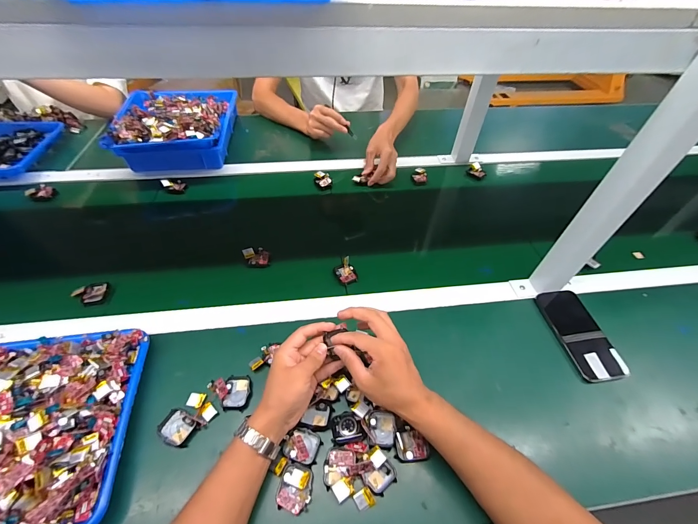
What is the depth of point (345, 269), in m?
0.59
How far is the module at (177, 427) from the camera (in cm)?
42.8
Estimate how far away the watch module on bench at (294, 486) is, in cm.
39.1
